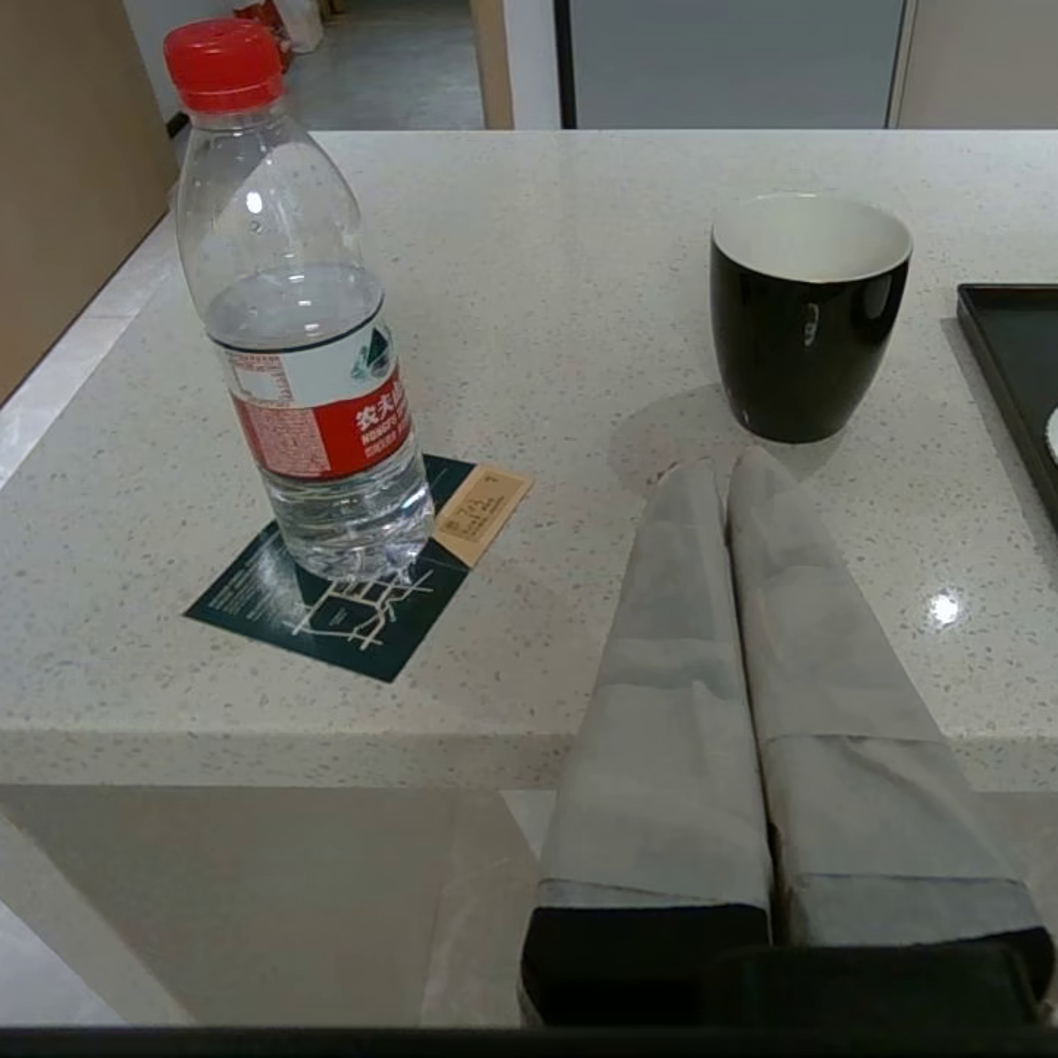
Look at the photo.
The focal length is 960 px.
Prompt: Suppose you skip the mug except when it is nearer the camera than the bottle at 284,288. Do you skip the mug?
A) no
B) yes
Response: B

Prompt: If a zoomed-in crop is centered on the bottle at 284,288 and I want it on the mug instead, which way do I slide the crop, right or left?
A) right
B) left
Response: A

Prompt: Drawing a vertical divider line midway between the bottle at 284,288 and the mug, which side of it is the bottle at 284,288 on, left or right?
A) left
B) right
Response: A

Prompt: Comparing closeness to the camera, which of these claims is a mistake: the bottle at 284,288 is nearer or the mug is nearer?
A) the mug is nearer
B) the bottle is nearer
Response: A

